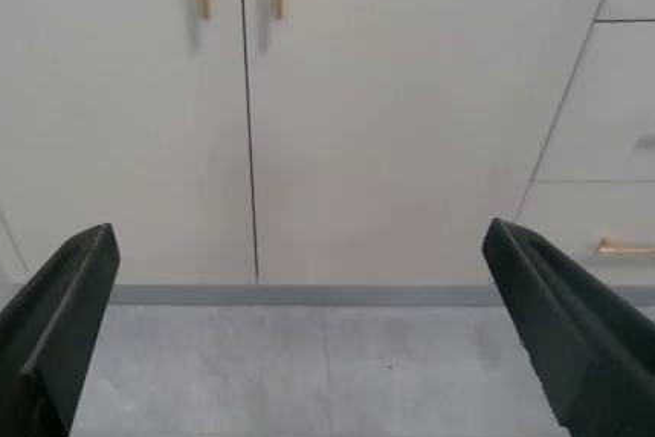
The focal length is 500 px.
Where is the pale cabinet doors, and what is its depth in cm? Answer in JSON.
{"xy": [393, 116], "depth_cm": 66.7}
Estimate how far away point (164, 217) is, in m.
0.805
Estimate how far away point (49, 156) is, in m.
0.725
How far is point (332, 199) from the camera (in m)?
0.770
